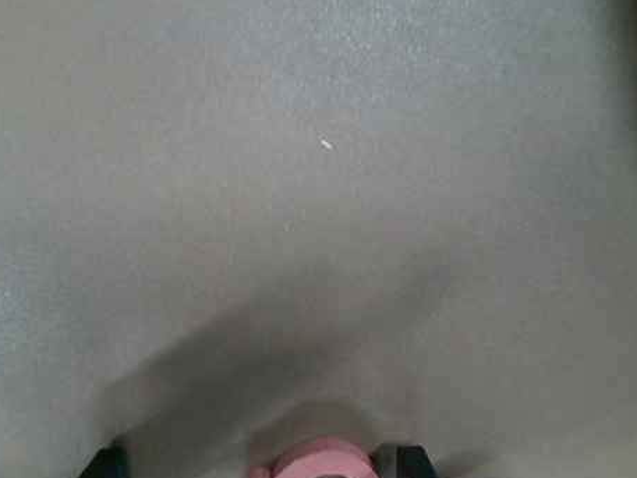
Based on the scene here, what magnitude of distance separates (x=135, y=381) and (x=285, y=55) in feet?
0.308

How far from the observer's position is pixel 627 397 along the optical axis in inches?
6.09

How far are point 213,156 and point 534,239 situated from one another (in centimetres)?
8.7

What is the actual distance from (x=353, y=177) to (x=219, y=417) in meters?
0.075

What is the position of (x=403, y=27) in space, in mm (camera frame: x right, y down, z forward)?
(21, -52, 136)

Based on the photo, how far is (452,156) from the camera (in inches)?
5.57

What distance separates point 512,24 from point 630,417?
114 millimetres

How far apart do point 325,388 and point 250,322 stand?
0.028 m

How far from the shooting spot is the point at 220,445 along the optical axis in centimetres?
14.7

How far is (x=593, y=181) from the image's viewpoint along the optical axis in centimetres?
14.5

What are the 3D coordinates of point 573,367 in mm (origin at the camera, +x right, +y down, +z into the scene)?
(72, 36, 152)

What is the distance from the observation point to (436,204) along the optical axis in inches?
5.62

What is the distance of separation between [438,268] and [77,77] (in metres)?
0.104

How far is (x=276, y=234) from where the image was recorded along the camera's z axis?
0.141 m

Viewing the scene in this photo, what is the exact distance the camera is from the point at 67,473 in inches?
5.71

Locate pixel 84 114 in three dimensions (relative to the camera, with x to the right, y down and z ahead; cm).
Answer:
(-5.8, -3.1, 13.3)

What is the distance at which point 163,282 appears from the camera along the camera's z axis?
0.140 m

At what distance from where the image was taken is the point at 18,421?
0.466 ft
